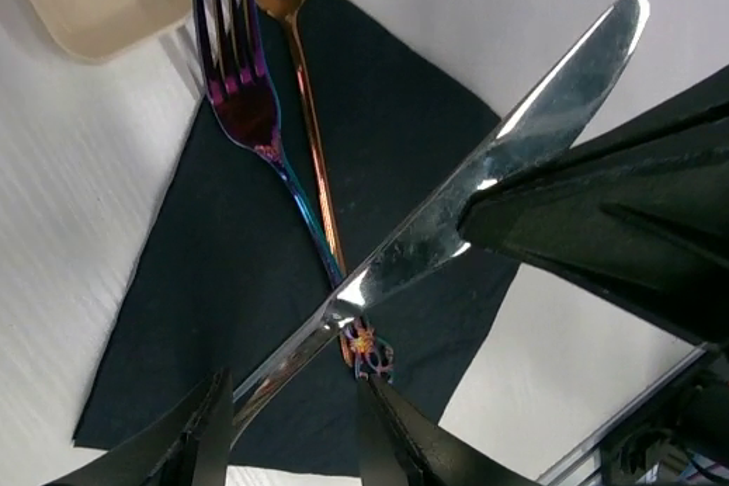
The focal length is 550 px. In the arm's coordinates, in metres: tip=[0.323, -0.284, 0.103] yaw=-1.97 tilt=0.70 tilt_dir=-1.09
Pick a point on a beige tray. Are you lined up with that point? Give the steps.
Beige tray: at (96, 17)
Going straight down, the gripper lands at: (193, 296)
Offset right in the picture ~ -0.027 m
Offset up in the picture ~ 0.096 m
Picture right, in the arm's axes = (cos(yaw), sin(yaw)) = (cos(-1.97), sin(-1.97)) = (-0.389, -0.921)
Picture up, in the arm's axes = (-sin(yaw), cos(yaw)) = (0.921, -0.389)
Move = offset right * picture right + offset up * picture up = -0.027 * (-0.389, -0.921) + 0.096 * (0.921, -0.389) = (0.099, -0.012) m
Target = tip + move = (0.323, -0.284) + (0.099, -0.012) = (0.422, -0.296) m
Length of the move = sqrt(0.099**2 + (-0.012)**2) = 0.100 m
Lined up (within 0.02 m)? 0.100 >= 0.02, so no
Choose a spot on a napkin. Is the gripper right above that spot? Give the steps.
Napkin: at (229, 277)
Going straight down, the gripper lands at: (193, 296)
Offset right in the picture ~ 0.015 m
Offset up in the picture ~ 0.006 m
Picture right, in the arm's axes = (cos(yaw), sin(yaw)) = (cos(-1.97), sin(-1.97)) = (-0.389, -0.921)
Picture up, in the arm's axes = (-sin(yaw), cos(yaw)) = (0.921, -0.389)
Move = offset right * picture right + offset up * picture up = 0.015 * (-0.389, -0.921) + 0.006 * (0.921, -0.389) = (0.000, -0.016) m
Target = tip + move = (0.323, -0.284) + (0.000, -0.016) = (0.323, -0.300) m
Length of the move = sqrt(0.000**2 + (-0.016)**2) = 0.016 m
Lined up (within 0.02 m)? 0.016 < 0.02, so yes
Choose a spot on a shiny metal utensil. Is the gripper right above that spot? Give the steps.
Shiny metal utensil: at (558, 108)
Going straight down, the gripper lands at: (193, 296)
Offset right in the picture ~ 0.069 m
Offset up in the picture ~ 0.070 m
Picture right, in the arm's axes = (cos(yaw), sin(yaw)) = (cos(-1.97), sin(-1.97)) = (-0.389, -0.921)
Picture up, in the arm's axes = (-sin(yaw), cos(yaw)) = (0.921, -0.389)
Move = offset right * picture right + offset up * picture up = 0.069 * (-0.389, -0.921) + 0.070 * (0.921, -0.389) = (0.038, -0.091) m
Target = tip + move = (0.323, -0.284) + (0.038, -0.091) = (0.361, -0.375) m
Length of the move = sqrt(0.038**2 + (-0.091)**2) = 0.099 m
Lined up (within 0.02 m)? 0.099 >= 0.02, so no
